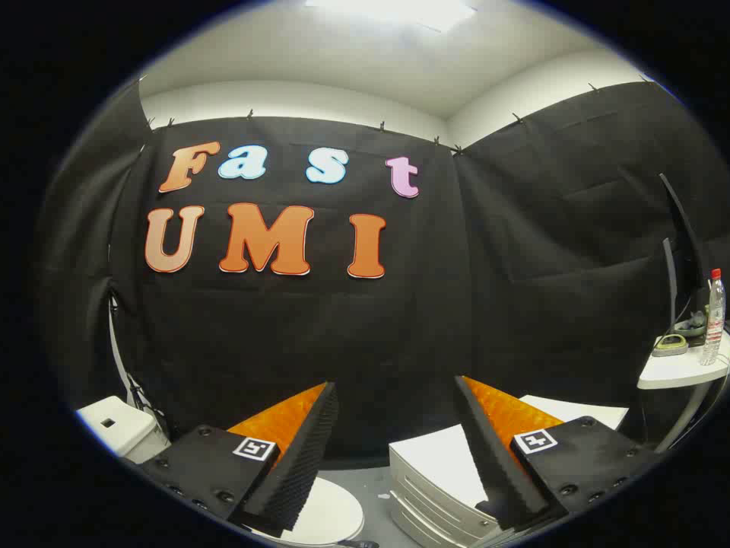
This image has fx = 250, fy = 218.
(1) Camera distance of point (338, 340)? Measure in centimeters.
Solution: Approximately 103.4 cm.
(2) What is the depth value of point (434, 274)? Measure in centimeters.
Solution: Approximately 120.7 cm.
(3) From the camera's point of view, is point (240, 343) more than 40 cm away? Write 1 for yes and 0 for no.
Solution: 1
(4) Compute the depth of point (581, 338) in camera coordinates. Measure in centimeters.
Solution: Approximately 67.5 cm.
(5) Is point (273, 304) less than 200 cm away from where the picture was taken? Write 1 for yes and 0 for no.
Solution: 1
